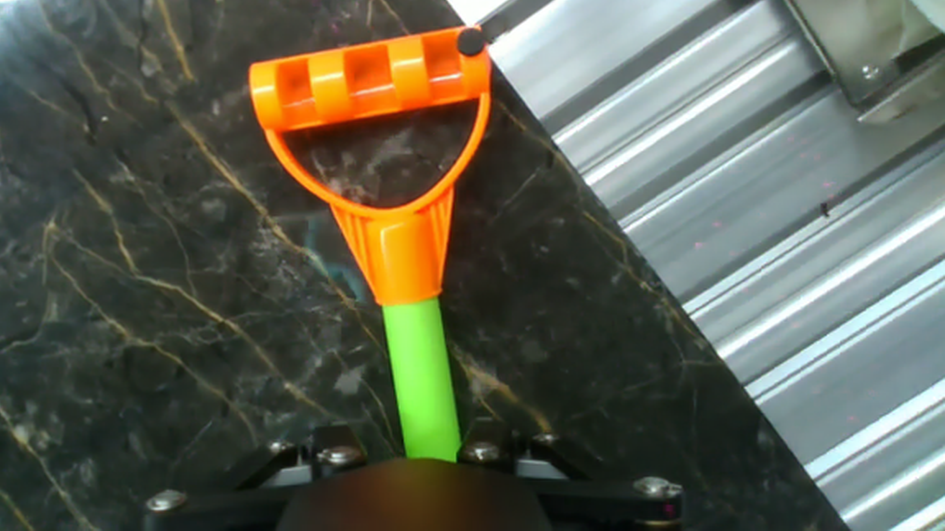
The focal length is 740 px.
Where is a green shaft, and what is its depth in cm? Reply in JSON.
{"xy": [410, 320], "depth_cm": 24.4}
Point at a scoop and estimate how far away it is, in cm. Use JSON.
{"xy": [422, 71], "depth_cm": 23.8}
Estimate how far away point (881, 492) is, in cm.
27.6
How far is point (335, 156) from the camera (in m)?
0.260
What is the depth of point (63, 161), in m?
0.261
